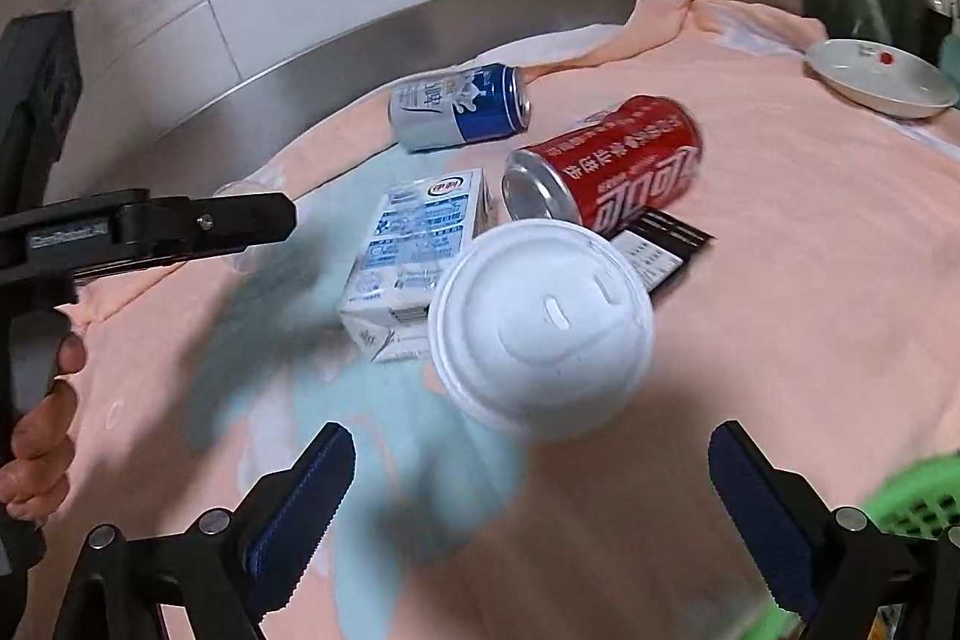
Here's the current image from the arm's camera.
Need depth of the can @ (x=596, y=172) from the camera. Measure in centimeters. 21.2 centimeters
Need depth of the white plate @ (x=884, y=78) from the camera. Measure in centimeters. 34.5 centimeters
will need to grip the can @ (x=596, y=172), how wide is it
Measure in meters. 0.053 meters
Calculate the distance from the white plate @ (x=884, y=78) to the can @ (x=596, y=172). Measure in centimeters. 43.1 centimeters
